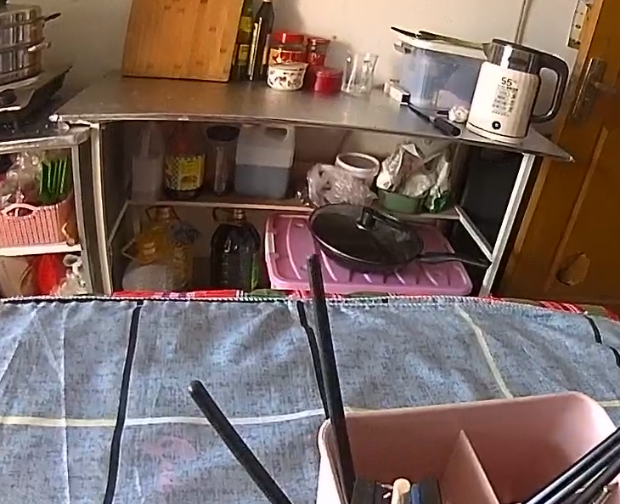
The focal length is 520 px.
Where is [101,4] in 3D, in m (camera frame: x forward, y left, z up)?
(1.288, 0.609, 0.721)

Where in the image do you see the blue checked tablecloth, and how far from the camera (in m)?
(68, 488), 0.303 m

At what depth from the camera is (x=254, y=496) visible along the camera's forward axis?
0.31 metres

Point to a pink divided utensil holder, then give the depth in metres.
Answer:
[543,403], 0.233 metres

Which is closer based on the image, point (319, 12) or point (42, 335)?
point (42, 335)

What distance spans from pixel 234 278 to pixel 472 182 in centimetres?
77.8

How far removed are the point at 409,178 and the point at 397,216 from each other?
12.2 centimetres

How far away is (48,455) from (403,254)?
1.08m

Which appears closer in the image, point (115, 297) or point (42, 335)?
point (42, 335)

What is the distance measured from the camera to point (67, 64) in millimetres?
1338

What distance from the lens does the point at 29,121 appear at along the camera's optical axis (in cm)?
103.2

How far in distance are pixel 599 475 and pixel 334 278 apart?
3.687ft

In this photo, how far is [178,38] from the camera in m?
1.31

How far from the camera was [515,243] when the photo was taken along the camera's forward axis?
143.4 centimetres

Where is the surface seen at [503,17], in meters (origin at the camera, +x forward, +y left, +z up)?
(1.427, -0.549, 0.753)

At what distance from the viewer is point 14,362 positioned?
401mm

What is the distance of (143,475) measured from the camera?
0.32 m

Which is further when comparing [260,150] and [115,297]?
[260,150]

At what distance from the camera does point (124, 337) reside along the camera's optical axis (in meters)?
0.44

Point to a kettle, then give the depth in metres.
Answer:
(514,92), 1.095 metres
